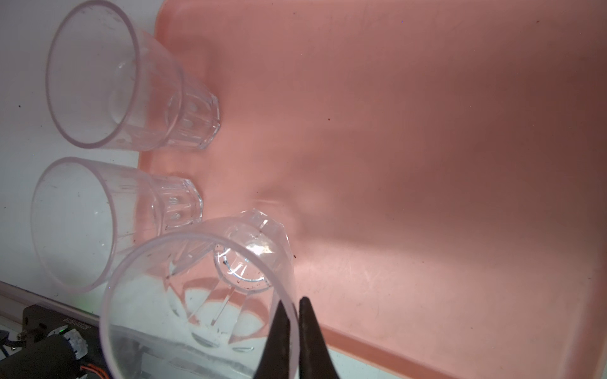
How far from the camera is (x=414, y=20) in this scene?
6.24 inches

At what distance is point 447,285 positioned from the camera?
157 millimetres

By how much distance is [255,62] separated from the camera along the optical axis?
19.3 cm

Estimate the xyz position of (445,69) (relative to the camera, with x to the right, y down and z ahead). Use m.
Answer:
(0.112, -0.081, 0.154)

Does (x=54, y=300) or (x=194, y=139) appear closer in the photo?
(x=194, y=139)

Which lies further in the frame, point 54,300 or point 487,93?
point 54,300

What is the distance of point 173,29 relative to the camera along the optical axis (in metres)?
0.217

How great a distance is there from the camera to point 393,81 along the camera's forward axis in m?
0.163

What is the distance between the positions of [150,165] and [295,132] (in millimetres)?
163

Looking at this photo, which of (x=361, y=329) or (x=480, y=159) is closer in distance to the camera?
(x=480, y=159)

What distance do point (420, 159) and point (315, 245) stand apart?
0.104 m

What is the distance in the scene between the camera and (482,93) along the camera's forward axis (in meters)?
0.148

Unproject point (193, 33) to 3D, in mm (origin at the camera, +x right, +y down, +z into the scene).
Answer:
(-97, -145, 211)

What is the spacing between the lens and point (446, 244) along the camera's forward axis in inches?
6.16

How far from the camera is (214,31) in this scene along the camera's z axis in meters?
0.204

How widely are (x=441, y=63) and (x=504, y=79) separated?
0.132 ft

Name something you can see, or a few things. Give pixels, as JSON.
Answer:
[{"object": "clear faceted glass", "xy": [197, 288]}]

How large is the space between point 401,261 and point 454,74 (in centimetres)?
13.5
